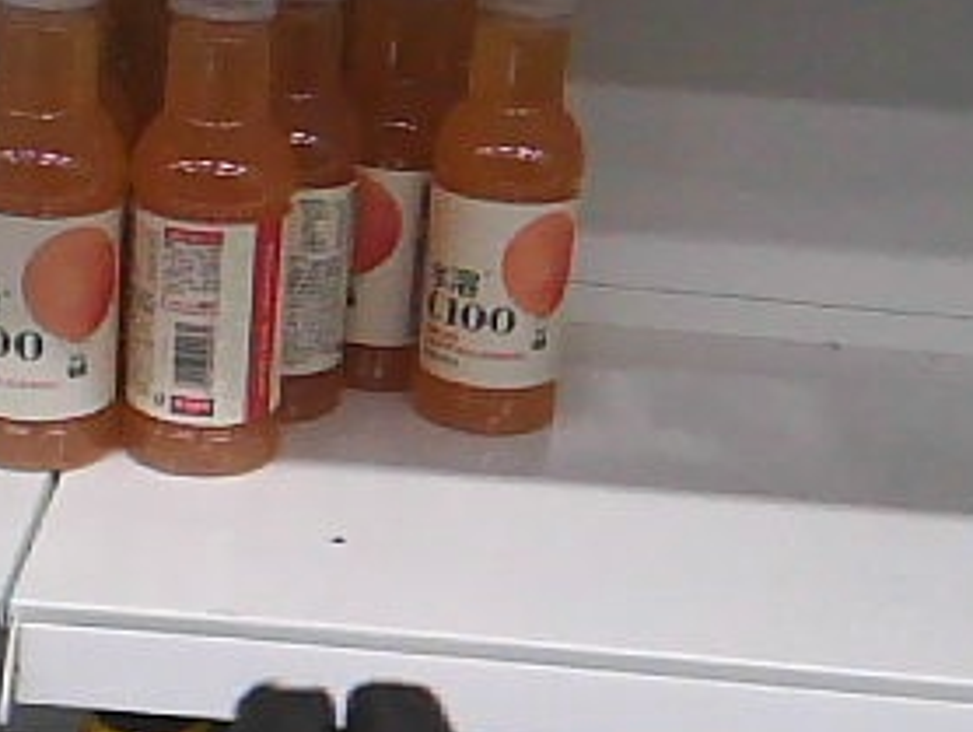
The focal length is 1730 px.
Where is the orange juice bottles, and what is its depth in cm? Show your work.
Position in the image: (243, 208)
Edge pixels: (130, 211), (284, 218)
Span in the image = sqrt((284 - 130)^2 + (218 - 211)^2) = 154 px
Actual span: about 5.8 cm
Distance = focal length * actual span / span in the image = 1730 * 5.8 / 154 = 65.2 cm
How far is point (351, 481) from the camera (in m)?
0.694
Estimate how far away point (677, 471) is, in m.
0.729
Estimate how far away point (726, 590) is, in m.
0.634
